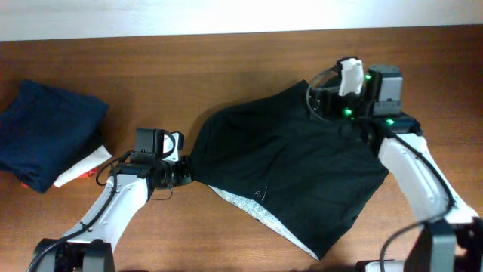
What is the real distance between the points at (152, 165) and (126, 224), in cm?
13.1
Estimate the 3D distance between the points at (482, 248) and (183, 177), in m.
0.564
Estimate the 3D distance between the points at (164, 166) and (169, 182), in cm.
4.0
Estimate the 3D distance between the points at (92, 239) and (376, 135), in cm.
47.9
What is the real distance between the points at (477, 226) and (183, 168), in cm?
55.9
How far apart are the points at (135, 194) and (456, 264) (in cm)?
48.3
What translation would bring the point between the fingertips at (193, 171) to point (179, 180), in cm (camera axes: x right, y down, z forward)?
-1.9, 1.2, -10.0
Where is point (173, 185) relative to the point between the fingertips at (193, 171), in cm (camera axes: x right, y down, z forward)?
-3.2, 2.4, -9.5
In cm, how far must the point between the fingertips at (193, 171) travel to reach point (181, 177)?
10.3
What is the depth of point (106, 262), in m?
0.429
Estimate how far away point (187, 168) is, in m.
0.784
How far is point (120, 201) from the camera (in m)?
0.537
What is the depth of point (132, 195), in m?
0.568
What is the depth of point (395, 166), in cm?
55.8
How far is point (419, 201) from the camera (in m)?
0.491
